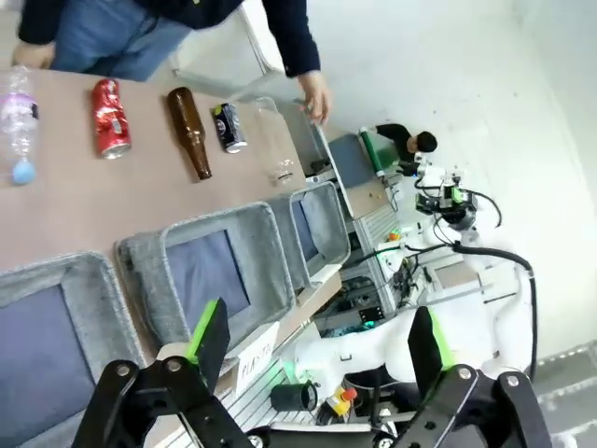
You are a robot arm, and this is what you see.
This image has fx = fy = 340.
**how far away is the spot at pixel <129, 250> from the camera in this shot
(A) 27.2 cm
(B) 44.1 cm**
(B) 44.1 cm

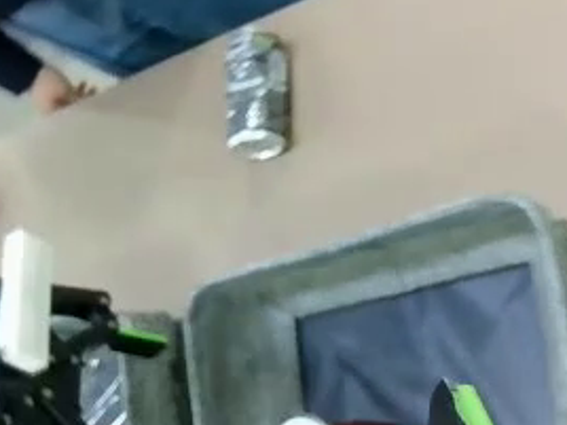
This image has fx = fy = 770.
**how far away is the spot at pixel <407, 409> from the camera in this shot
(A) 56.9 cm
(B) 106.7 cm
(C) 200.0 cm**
(A) 56.9 cm

